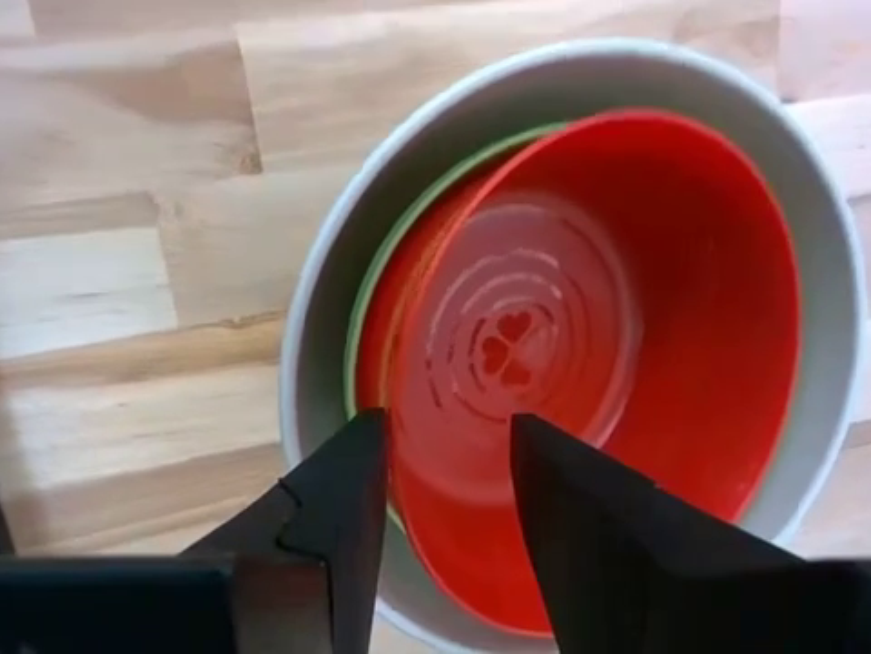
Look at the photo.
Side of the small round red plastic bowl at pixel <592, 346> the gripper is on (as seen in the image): left
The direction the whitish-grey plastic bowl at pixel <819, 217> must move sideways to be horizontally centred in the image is left.
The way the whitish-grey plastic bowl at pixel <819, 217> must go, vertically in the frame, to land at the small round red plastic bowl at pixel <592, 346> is down.
